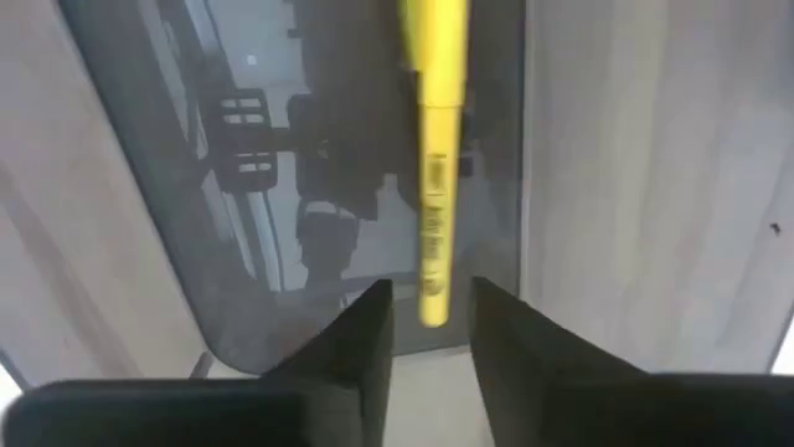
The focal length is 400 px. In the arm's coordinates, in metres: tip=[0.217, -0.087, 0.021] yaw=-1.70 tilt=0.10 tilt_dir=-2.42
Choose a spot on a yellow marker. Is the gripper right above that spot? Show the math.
Yellow marker: at (433, 186)
Where the gripper would land: (415, 237)
Gap right in the picture ≈ 0.002 m
Gap up in the picture ≈ 0.026 m
Picture right, in the arm's axes = (cos(yaw), sin(yaw)) = (cos(-1.70), sin(-1.70)) = (-0.129, -0.992)
Picture up, in the arm's axes = (-sin(yaw), cos(yaw)) = (0.992, -0.129)
Move = gap right × picture right + gap up × picture up = 0.002 × (-0.129, -0.992) + 0.026 × (0.992, -0.129) = (0.026, -0.005) m
Goal = tip + move = (0.217, -0.087) + (0.026, -0.005) = (0.243, -0.092) m
Distance to move = √(0.026² + (-0.005)²) = 0.026 m
Lined up (within 0.02 m)? 0.026 ≥ 0.02, so no
